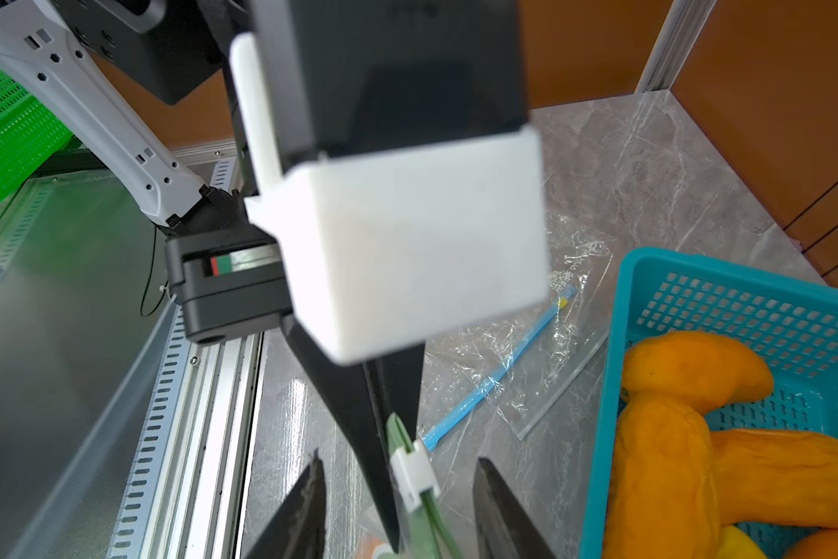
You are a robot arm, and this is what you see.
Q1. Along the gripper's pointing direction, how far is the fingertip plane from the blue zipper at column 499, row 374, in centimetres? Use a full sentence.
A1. The approach depth from the fingertips to the blue zipper at column 499, row 374 is about 26.5 cm.

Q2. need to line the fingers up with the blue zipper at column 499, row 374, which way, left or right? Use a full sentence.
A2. Relative to my fingers, the blue zipper at column 499, row 374 is on my right.

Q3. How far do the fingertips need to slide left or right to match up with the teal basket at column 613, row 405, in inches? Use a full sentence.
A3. The lateral move that lines the hand up with the teal basket at column 613, row 405 is 6.8 in to the right.

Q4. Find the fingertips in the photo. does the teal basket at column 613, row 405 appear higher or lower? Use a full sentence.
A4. The teal basket at column 613, row 405 is higher in the photo.

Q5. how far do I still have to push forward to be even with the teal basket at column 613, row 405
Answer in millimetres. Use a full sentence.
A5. The forward offset of the teal basket at column 613, row 405 from the gripper's fingertips along the gripper's axis is 157 mm.

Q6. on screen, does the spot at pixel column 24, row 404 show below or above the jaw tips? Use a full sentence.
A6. In the picture, the spot at pixel column 24, row 404 is above the jaw tips.

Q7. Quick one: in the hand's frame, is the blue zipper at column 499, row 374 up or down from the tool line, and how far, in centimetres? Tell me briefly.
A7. It's 19.7 cm down.

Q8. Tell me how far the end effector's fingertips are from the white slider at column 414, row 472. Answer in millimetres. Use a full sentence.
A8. The gap between the jaw tips and the white slider at column 414, row 472 is about 4 mm.

